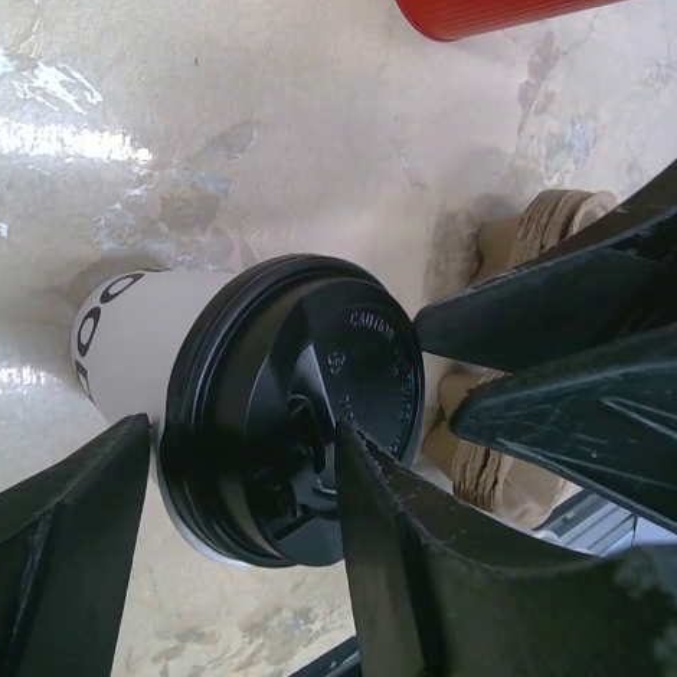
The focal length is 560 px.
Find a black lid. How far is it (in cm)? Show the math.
Pixel: (306, 344)
Opposite edges: (200, 538), (378, 282)
Span in pixels = √((378 - 200)² + (538 - 282)²) = 312 px
Actual span ≈ 8.3 cm
Depth = focal length × actual span / span in pixels = 560 × 8.3 / 312 = 14.9 cm
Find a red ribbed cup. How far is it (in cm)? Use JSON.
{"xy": [450, 13], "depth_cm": 28.7}
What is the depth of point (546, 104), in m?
0.400
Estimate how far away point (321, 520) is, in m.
0.147
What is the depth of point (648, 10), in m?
0.460
